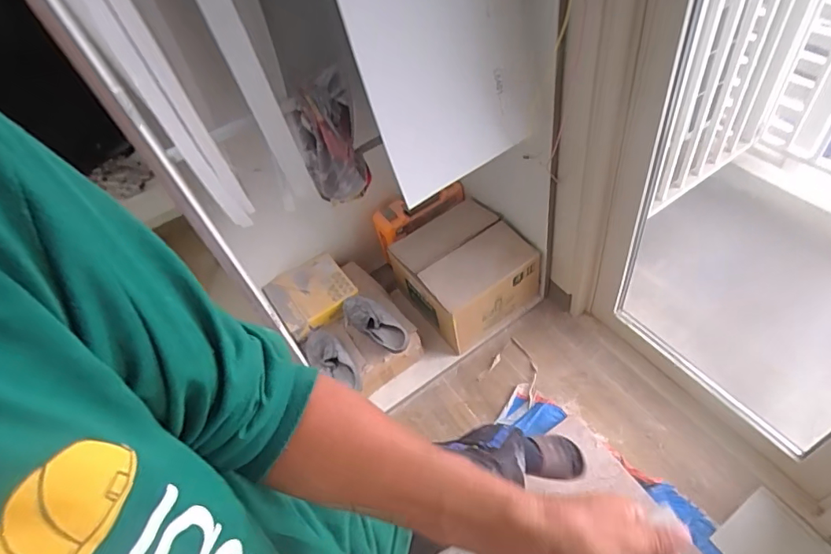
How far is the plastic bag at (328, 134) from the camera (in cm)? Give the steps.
Edge pixels: (308, 82), (355, 199)
True size: about 28.2 cm
Apparent size = sqrt((355 - 308)^2 + (199 - 82)^2) = 126 px
Focal length: about 490 px
Distance = focal length * true size / apparent size = 490 * 28.2 / 126 = 109.7 cm
